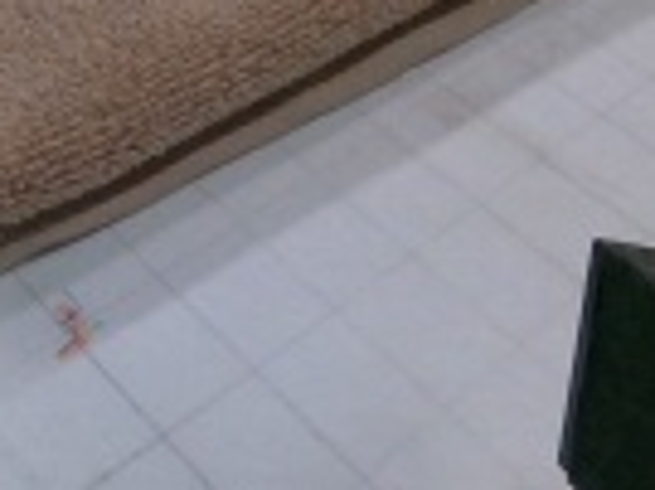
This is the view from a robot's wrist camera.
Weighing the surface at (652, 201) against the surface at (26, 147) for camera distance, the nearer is the surface at (26, 147).
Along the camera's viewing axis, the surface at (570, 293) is 0.198 metres out.
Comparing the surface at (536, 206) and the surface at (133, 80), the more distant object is the surface at (536, 206).
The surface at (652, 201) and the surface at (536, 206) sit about 0.023 metres from each other.
